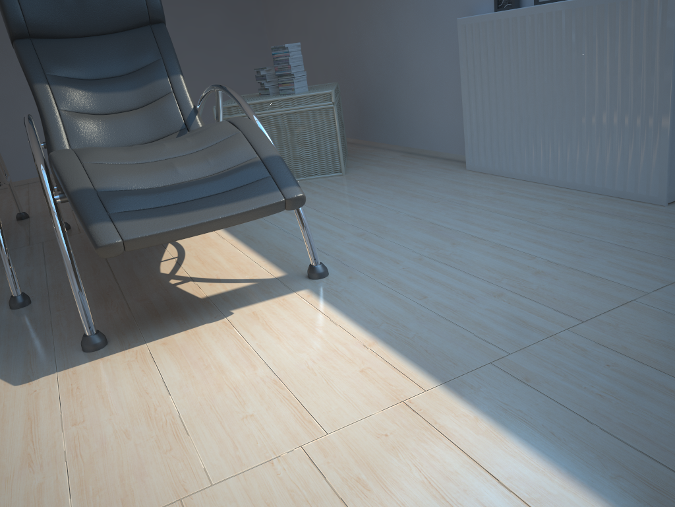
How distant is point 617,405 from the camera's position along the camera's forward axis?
46.5 inches

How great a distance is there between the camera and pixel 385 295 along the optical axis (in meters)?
1.84

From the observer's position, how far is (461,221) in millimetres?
2435

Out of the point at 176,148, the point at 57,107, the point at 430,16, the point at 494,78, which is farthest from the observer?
the point at 430,16

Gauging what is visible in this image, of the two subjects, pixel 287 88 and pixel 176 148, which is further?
pixel 287 88

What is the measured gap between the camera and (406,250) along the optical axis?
2198mm

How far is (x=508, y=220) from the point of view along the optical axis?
2360mm

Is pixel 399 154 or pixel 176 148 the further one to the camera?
pixel 399 154

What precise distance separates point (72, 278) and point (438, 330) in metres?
1.09

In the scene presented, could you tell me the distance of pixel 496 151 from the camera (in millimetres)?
3035

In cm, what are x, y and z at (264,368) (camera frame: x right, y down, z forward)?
(-19, 30, 152)

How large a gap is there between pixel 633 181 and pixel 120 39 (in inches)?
96.6

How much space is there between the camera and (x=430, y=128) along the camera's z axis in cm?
369

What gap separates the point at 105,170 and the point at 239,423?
0.97 metres

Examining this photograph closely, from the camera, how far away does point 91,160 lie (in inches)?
74.0

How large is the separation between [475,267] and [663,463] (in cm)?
100

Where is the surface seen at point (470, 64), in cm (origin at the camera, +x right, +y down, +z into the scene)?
(69, -98, 303)

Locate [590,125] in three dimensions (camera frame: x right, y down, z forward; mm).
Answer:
(1070, -540, 2475)

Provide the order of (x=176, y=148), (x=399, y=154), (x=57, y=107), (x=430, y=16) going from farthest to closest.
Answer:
1. (x=399, y=154)
2. (x=430, y=16)
3. (x=57, y=107)
4. (x=176, y=148)

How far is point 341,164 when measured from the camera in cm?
358

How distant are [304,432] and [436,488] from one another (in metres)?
0.32

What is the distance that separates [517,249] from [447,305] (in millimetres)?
493

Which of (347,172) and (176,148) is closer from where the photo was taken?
(176,148)
